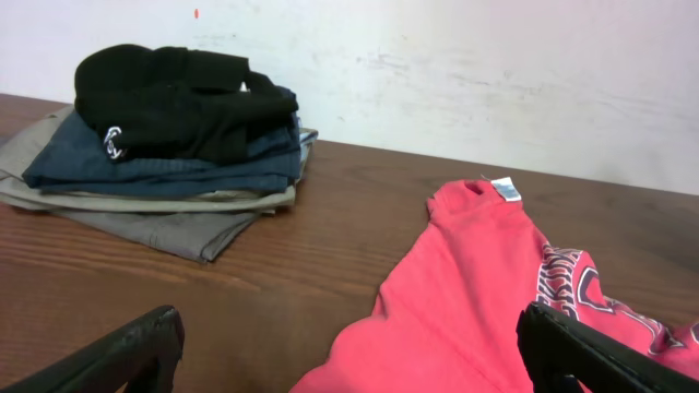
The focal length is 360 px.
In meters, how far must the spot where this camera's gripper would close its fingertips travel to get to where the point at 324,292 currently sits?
0.23

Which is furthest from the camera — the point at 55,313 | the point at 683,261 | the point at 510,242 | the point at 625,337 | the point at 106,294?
the point at 683,261

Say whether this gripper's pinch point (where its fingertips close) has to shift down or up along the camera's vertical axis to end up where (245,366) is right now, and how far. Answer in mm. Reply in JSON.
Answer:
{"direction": "down", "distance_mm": 86}

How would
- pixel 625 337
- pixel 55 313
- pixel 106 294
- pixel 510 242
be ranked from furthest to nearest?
pixel 510 242, pixel 625 337, pixel 106 294, pixel 55 313

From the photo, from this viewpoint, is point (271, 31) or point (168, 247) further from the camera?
point (271, 31)

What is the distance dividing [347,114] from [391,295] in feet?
1.16

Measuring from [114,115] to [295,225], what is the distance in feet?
0.69

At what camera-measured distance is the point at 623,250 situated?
47.8 centimetres

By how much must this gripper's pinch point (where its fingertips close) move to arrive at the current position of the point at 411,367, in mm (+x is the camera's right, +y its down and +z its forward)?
(45, 94, 170)

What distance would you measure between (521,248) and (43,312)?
1.430ft

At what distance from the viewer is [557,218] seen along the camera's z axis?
0.52 metres

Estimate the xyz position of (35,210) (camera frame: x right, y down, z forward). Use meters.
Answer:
(-0.311, 0.013, 0.344)

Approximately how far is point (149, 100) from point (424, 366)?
35.5 cm

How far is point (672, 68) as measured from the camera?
56.3 centimetres

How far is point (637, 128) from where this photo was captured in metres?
0.61

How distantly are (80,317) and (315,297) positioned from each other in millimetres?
177

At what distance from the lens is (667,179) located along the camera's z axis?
0.67 meters

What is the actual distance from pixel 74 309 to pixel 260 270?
0.463 ft

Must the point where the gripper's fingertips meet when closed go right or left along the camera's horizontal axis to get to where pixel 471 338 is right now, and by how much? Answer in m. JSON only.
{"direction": "right", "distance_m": 0.102}

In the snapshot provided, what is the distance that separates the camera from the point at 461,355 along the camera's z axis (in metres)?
0.29

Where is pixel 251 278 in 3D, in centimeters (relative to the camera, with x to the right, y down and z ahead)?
(-9.1, 7.4, 32.0)

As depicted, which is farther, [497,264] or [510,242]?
[510,242]

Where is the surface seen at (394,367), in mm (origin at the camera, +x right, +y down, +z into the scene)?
(31, 127, 263)

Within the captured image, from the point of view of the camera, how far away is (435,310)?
1.050 feet

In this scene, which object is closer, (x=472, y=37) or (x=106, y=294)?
(x=106, y=294)

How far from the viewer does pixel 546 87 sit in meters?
0.57

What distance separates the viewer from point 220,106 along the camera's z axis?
13.85 inches
